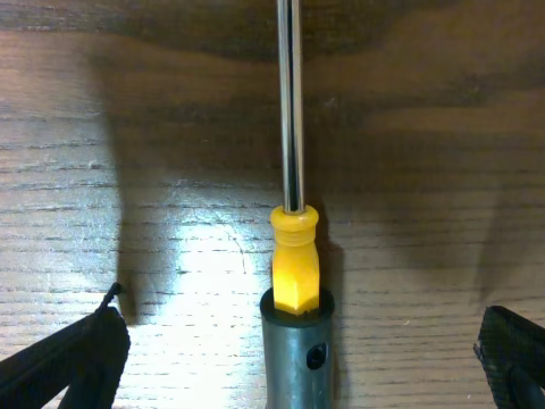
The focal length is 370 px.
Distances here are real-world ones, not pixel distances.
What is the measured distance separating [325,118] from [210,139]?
0.085ft

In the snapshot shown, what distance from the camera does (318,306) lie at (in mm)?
86

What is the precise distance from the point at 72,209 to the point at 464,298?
10.5 cm

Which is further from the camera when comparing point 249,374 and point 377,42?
point 249,374

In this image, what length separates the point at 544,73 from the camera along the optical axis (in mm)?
74

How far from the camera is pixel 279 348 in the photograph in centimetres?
8.6

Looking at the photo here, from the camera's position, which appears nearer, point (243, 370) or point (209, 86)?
point (209, 86)

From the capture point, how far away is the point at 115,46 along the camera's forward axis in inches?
2.99

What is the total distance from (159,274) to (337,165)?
2.12 inches

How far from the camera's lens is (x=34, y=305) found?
10.4 centimetres

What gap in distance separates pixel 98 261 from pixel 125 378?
1.64 inches

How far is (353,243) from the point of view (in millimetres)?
93

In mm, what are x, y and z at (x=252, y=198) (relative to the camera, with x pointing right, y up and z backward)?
(-5, 1, -89)

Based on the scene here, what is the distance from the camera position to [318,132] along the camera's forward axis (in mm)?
81

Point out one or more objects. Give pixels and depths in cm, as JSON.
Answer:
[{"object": "screwdriver", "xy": [298, 297], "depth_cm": 8.3}]

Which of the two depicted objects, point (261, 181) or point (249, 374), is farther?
point (249, 374)

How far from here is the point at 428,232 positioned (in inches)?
3.57

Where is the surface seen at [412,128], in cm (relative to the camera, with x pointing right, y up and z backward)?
(3.1, 1.7, -8.0)
